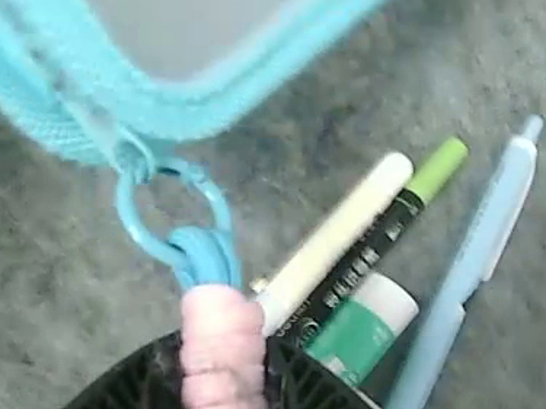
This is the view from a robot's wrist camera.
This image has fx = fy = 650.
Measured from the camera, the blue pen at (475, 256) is 0.22 m away.
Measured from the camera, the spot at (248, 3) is 0.22 m away.
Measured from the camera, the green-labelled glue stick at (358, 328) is 0.20 m away.
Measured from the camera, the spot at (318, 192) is 0.22 m away.
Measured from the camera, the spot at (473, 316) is 0.23 m away.
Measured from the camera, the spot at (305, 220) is 0.22 m away.
